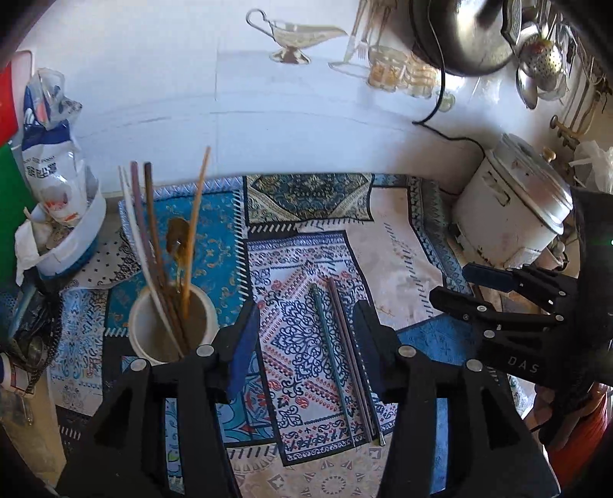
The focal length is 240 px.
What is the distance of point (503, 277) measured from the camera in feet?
0.474

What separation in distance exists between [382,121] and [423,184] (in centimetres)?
19.1

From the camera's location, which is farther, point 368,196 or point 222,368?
point 368,196

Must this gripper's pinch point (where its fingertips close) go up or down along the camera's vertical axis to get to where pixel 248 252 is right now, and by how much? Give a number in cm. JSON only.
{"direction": "up", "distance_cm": 2.6}

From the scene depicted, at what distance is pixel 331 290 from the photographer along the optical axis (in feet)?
1.113

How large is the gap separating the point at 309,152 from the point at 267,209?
0.415ft

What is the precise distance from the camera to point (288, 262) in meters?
0.358

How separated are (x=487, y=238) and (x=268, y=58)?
49.9cm

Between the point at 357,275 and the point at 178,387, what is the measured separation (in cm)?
32.9

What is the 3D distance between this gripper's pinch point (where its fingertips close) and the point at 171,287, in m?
0.150

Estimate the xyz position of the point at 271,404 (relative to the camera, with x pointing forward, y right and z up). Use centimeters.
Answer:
(23.0, -4.2, -18.6)

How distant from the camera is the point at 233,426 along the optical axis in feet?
0.667

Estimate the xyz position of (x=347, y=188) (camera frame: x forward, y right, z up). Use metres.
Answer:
(0.436, 0.076, 0.112)

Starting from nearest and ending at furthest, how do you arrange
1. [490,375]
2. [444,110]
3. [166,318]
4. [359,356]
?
[490,375] < [166,318] < [359,356] < [444,110]

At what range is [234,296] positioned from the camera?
30.7 cm

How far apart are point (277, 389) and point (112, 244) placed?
344mm

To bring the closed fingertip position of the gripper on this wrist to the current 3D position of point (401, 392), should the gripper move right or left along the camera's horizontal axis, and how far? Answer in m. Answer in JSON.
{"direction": "right", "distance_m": 0.031}

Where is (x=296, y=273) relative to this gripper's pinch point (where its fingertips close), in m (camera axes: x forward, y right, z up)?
(0.218, -0.016, -0.005)

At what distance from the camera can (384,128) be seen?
0.358 metres

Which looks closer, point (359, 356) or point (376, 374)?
point (376, 374)

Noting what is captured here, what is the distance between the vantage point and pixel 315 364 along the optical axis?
27.1cm

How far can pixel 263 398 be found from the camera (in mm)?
233

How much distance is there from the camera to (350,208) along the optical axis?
18.17 inches

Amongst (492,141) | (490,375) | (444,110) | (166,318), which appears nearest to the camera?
(490,375)

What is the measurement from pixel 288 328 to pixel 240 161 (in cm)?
27.1

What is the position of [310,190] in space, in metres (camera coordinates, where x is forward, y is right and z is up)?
(0.422, 0.005, 0.103)

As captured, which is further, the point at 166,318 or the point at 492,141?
the point at 492,141
